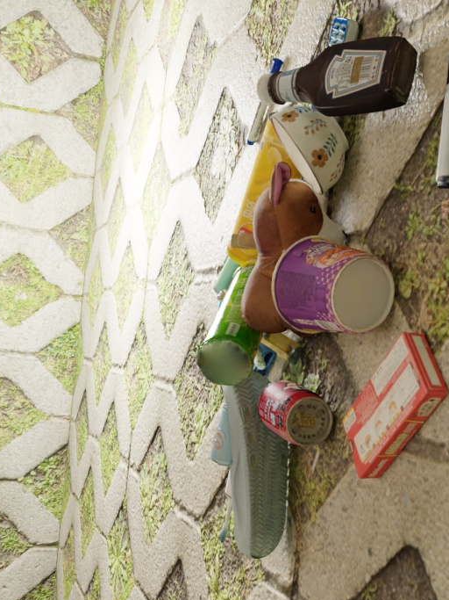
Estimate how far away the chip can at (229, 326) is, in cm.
105.8
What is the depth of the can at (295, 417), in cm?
97.8
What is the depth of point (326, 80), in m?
0.878
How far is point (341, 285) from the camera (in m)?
0.818
